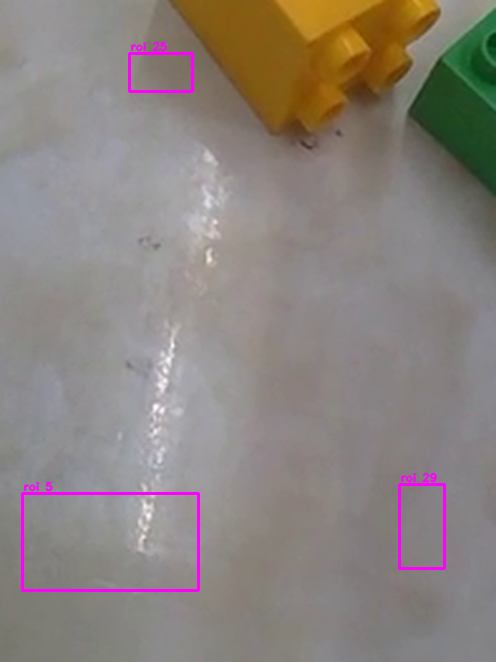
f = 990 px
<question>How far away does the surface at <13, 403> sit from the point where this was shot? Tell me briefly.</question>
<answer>Roughly 16.7 cm.</answer>
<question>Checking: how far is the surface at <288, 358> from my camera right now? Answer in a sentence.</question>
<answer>I'd say 17.7 cm.</answer>
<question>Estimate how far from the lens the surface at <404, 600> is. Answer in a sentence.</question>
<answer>Its depth is about 16.7 cm.</answer>
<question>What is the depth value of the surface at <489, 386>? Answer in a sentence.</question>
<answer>It's about 18.1 cm away.</answer>
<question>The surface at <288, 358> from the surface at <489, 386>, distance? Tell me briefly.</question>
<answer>Approximately 3.8 cm.</answer>
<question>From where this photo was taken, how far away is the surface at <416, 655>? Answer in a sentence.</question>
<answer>The depth is 16.4 cm.</answer>
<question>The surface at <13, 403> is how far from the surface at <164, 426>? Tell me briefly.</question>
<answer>Looks like 2.6 cm.</answer>
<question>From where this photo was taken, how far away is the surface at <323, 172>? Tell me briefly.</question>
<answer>18.9 cm.</answer>
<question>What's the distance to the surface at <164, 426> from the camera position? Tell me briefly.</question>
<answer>17.0 cm or so.</answer>
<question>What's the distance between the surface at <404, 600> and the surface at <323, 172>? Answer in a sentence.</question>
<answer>They're about 8.0 cm apart.</answer>
